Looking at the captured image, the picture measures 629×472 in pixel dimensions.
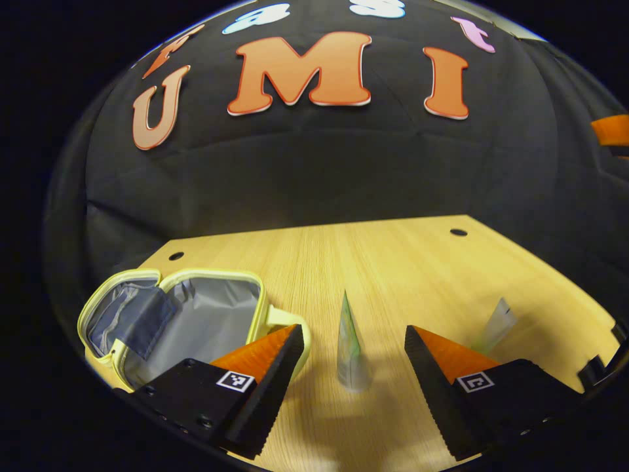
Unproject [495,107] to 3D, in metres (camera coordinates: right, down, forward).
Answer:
(0.573, -0.519, 0.370)

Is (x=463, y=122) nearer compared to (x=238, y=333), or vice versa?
(x=238, y=333)

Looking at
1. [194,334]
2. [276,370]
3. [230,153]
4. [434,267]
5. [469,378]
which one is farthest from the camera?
[230,153]

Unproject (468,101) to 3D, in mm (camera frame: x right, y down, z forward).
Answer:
(442, -488, 384)

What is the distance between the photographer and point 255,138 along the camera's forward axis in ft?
1.660

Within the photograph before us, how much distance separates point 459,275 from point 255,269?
451 mm

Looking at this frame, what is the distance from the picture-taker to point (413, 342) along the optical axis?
0.390 feet

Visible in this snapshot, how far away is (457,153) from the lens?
49.8 cm

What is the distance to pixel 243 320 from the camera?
0.312 m

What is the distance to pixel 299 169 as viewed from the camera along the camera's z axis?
1.802 feet

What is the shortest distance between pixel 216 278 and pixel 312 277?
19.0 cm

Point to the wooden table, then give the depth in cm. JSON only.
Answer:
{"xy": [395, 262], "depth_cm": 43.0}

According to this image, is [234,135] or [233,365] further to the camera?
[234,135]

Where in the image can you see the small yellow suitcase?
[179,314]

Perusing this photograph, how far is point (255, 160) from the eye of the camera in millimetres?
546

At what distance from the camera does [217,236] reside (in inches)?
26.67

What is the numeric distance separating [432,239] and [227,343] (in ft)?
1.814

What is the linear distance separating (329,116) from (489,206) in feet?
2.324

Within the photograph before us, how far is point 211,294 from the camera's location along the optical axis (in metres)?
0.352
